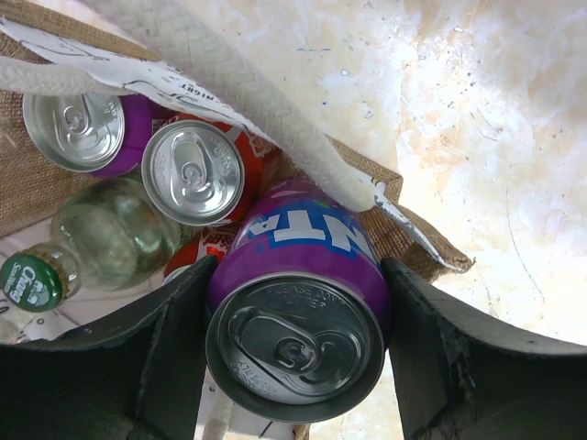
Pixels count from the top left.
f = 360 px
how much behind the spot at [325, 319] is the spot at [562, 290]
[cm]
~19.5 cm.
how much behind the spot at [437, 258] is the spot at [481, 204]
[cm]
~14.0 cm.
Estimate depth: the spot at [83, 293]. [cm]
~20.3 cm.
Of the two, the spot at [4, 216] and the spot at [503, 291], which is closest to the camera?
The spot at [4, 216].
